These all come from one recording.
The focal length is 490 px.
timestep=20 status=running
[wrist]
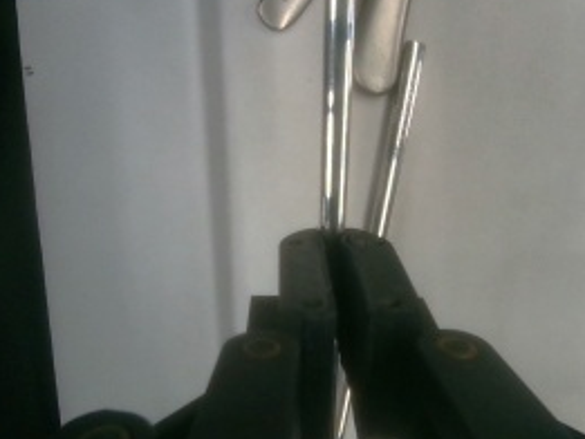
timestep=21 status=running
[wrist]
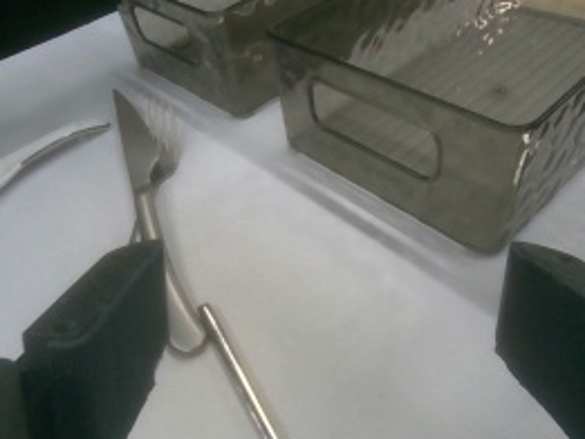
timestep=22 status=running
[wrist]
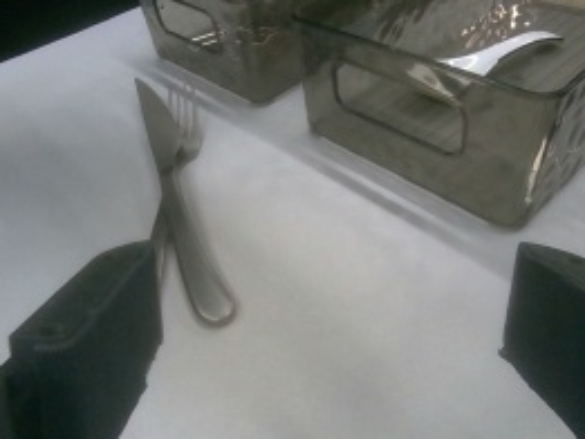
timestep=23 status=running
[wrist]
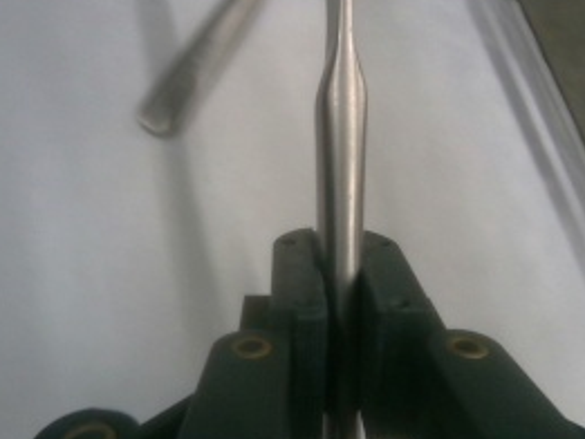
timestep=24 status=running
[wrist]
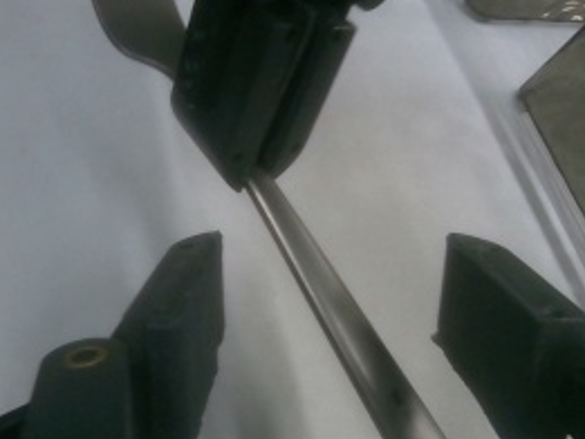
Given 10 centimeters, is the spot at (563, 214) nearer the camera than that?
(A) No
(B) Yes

A

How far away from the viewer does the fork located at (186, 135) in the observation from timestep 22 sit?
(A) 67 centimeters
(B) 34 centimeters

B

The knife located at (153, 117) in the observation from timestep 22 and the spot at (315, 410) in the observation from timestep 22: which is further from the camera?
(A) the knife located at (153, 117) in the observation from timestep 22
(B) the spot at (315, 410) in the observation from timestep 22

A

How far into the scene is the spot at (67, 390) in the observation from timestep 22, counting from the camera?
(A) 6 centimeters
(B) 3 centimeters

A

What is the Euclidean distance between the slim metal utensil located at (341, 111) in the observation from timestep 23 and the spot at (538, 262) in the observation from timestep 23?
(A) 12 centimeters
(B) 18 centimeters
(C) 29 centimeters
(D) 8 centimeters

A

